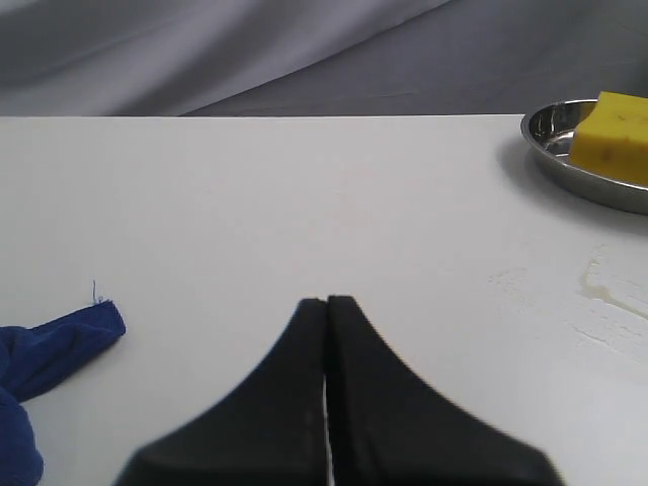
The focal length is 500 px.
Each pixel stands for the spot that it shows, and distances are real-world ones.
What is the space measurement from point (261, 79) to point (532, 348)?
94.5 centimetres

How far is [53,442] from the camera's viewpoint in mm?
285

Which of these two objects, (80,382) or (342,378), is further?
(80,382)

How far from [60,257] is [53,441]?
186mm

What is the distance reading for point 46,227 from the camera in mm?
469

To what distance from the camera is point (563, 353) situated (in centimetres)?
33.6

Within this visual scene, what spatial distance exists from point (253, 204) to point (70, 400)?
0.798 feet

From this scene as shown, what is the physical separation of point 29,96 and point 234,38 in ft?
1.62

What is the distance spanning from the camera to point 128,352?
13.37 inches

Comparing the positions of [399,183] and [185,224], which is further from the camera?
[399,183]

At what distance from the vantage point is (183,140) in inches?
24.66

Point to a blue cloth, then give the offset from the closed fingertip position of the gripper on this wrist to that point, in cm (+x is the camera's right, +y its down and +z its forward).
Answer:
[51, 349], offset (-17.1, 4.9, 19.5)

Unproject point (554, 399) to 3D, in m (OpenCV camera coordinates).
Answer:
(0.141, 0.109, 0.306)

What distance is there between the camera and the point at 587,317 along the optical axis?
36.4cm

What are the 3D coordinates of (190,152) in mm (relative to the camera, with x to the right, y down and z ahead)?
(-158, -82, 598)

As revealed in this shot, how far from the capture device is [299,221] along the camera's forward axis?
47.2 centimetres

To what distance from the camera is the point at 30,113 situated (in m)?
1.16

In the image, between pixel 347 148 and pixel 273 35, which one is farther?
pixel 273 35
